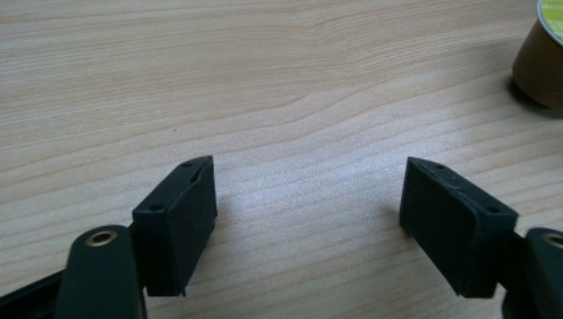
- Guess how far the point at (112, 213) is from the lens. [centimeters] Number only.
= 10.9
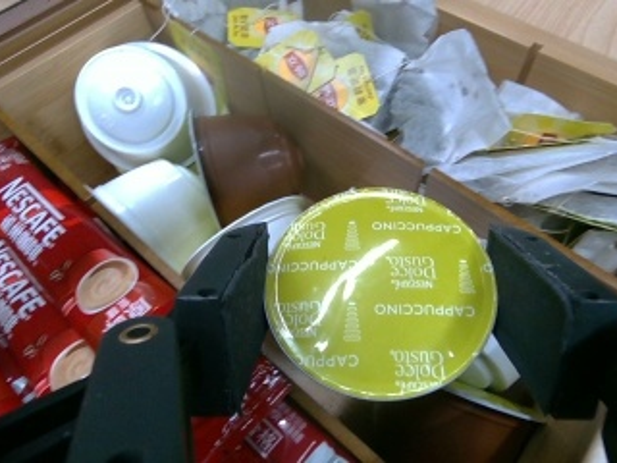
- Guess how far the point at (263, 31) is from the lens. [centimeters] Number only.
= 18.1
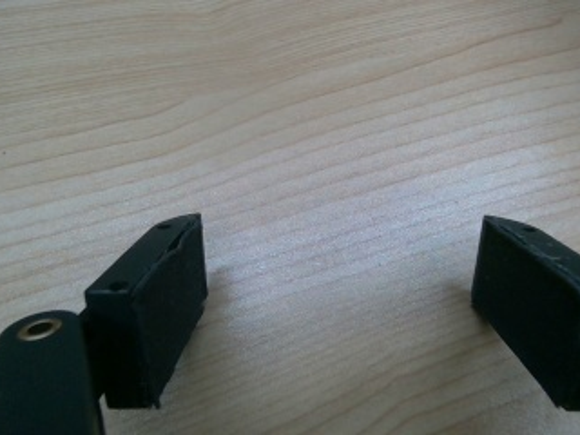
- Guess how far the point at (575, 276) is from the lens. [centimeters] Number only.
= 5.9
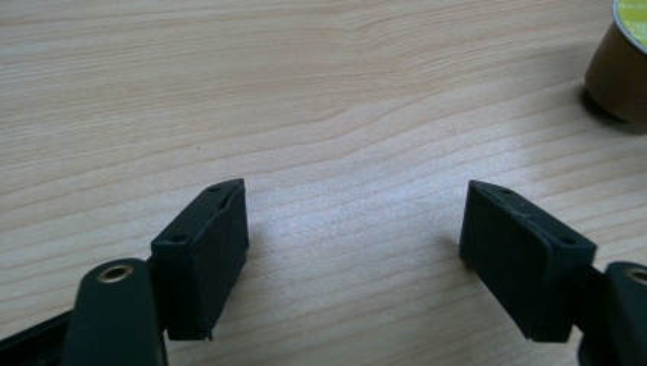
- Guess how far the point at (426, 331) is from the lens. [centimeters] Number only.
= 9.6
